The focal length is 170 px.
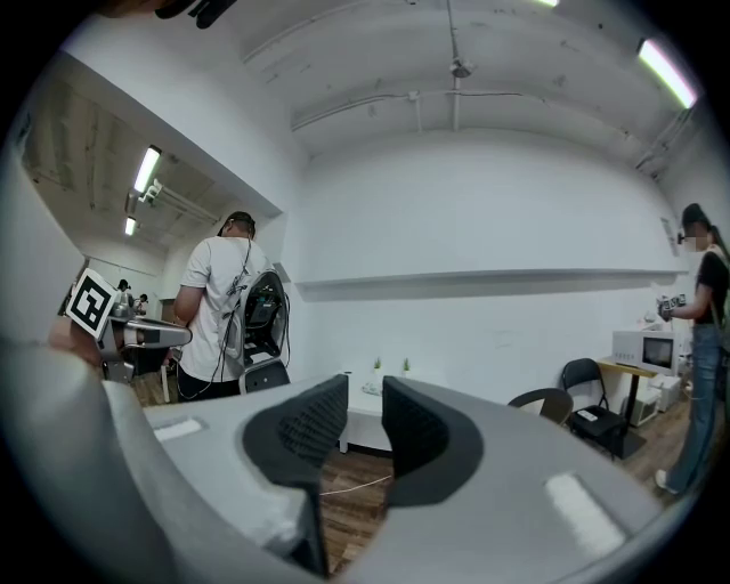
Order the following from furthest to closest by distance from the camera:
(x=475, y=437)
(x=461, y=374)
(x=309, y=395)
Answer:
(x=461, y=374), (x=309, y=395), (x=475, y=437)

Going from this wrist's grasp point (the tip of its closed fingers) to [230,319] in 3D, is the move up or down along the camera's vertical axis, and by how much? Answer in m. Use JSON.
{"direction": "down", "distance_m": 0.066}

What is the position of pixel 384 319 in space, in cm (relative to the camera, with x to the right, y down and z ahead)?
(14.6, 22.4, 134.2)

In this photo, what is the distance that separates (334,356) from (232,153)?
6.181ft

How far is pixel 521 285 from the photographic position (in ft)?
3.49

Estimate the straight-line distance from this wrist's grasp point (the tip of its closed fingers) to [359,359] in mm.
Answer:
1331

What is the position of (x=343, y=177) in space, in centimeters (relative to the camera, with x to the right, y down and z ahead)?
(-23.2, -117.7, 157.4)

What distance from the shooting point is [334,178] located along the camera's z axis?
1.61 meters

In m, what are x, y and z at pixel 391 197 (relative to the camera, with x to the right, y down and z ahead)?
(0.216, -0.802, 1.356)

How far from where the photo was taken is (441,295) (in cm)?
124.5

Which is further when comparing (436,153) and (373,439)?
(436,153)

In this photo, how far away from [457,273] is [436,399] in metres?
1.22

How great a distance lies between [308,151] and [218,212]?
7.243ft

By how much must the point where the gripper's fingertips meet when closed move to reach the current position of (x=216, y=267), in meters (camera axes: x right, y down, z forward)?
(-0.657, -0.160, 0.509)

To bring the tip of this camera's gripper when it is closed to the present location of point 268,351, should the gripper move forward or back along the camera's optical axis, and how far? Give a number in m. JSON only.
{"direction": "forward", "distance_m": 0.706}

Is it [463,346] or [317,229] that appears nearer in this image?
[463,346]

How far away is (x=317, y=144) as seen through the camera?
1.69m

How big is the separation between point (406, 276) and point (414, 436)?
1232 millimetres

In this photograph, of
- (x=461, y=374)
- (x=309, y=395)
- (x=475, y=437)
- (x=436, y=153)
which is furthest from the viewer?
(x=436, y=153)

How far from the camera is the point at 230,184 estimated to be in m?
1.07

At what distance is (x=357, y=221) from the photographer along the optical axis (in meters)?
1.41

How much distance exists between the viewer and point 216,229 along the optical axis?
2374 millimetres

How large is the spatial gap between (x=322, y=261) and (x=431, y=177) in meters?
1.21

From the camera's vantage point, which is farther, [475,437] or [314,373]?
[314,373]

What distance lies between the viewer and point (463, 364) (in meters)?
1.10

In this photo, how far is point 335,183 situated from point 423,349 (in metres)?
1.76

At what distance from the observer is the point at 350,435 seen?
1.16 metres
